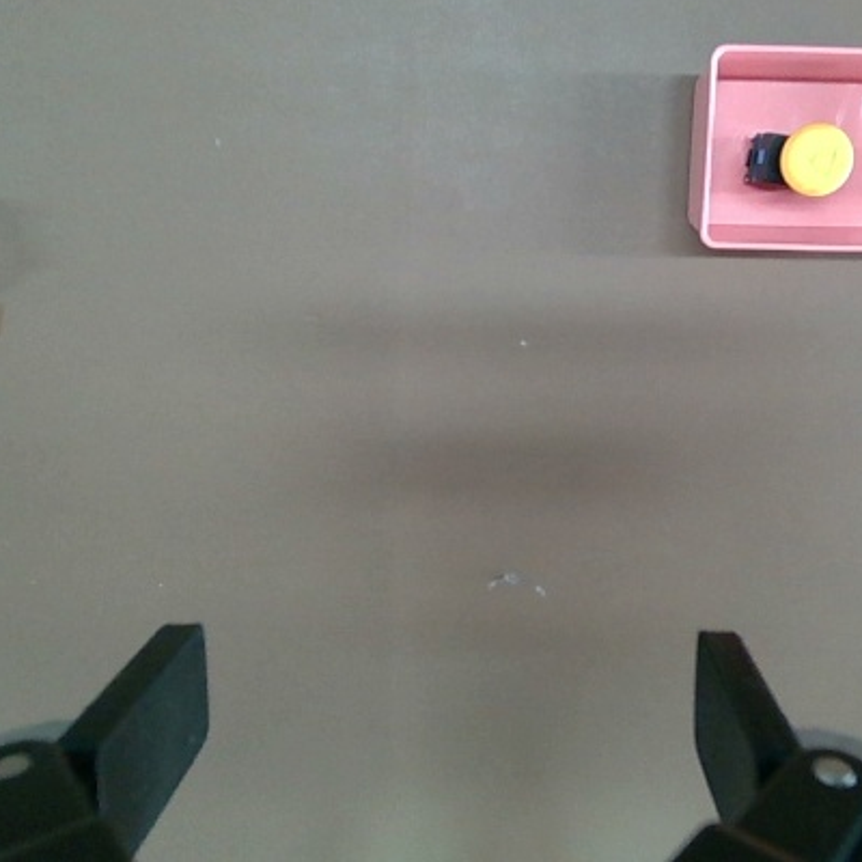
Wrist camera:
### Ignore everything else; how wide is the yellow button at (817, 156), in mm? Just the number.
38

